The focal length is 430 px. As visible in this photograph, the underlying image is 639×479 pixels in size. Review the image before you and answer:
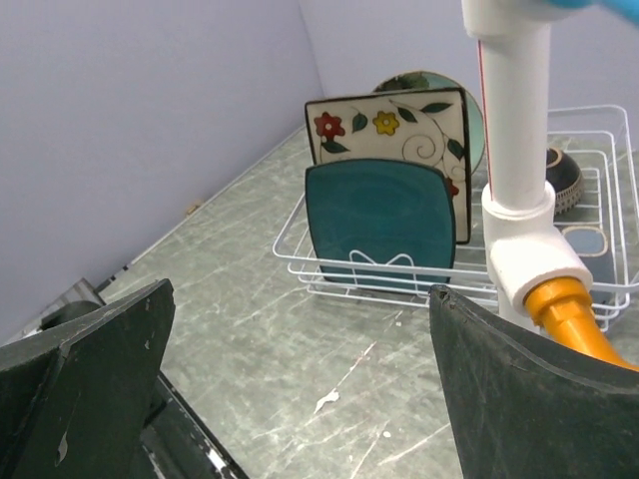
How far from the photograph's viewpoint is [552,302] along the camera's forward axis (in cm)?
19.5

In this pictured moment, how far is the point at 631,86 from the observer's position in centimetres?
61.4

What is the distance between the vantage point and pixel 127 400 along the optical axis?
0.11 m

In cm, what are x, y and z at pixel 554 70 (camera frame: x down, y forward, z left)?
(-26.3, 67.2, -36.6)

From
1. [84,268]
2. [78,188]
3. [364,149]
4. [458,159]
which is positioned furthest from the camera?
[84,268]

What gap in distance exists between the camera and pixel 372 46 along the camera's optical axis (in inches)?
35.44

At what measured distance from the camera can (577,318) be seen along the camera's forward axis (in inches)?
7.42

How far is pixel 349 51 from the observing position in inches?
37.50

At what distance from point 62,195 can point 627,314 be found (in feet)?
2.86

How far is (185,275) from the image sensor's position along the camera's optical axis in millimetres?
767

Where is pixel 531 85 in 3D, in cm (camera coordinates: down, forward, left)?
(-6.0, 16.7, -8.2)

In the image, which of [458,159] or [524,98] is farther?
[458,159]

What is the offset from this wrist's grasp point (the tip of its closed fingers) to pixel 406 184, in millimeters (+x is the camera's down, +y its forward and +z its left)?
(-80, 335, -105)

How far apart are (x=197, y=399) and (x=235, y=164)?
1.898 ft

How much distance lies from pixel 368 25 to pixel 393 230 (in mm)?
548

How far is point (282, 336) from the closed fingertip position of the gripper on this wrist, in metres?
0.48

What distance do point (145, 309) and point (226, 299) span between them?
58.1 cm

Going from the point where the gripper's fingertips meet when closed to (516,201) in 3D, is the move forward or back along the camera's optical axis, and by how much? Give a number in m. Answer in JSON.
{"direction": "forward", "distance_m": 0.055}

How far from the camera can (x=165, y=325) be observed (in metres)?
0.14

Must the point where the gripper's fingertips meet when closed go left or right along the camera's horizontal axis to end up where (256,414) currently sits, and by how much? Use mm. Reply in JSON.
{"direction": "left", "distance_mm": 71}

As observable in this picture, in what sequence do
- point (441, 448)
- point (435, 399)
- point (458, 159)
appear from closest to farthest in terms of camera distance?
point (441, 448) < point (435, 399) < point (458, 159)

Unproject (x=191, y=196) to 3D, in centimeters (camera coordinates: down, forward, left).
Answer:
(-9.6, 95.1, 28.4)

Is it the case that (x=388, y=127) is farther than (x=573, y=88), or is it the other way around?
(x=573, y=88)

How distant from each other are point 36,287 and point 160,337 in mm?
812

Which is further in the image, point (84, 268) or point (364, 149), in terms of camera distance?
point (84, 268)

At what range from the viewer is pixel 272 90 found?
1.00 metres

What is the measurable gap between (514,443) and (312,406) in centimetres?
46.8
